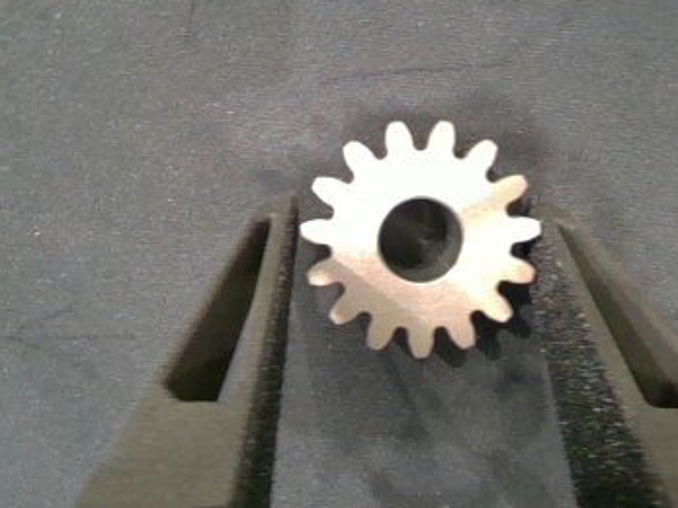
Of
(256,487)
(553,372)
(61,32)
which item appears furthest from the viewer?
(61,32)

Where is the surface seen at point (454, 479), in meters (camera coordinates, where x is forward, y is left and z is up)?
(0.144, -0.026, -0.051)

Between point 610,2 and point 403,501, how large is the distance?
0.117 m

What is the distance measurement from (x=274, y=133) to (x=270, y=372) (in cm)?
6.3

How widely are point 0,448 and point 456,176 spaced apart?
11.7cm

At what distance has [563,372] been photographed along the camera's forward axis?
0.327 ft

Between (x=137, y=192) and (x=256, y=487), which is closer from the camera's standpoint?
(x=256, y=487)

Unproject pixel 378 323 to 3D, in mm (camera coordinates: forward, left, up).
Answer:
(110, -7, -12)

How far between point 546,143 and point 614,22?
1.13 inches

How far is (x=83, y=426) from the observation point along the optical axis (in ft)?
0.471

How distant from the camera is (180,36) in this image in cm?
13.0

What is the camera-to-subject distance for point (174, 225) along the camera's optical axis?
13.6 centimetres

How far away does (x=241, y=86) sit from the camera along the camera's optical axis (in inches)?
5.18

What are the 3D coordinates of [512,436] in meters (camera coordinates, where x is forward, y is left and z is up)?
(0.142, -0.039, -0.041)

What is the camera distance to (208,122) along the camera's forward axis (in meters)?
0.133

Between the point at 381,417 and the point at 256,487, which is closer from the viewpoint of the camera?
the point at 256,487

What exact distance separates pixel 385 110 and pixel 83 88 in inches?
2.50

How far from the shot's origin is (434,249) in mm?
132

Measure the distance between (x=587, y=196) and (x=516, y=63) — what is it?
3.2cm

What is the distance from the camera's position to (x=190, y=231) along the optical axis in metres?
0.137

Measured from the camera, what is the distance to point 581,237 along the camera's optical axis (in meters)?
0.107

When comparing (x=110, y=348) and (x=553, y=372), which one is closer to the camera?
(x=553, y=372)

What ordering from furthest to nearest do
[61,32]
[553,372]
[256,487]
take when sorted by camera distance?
1. [61,32]
2. [553,372]
3. [256,487]
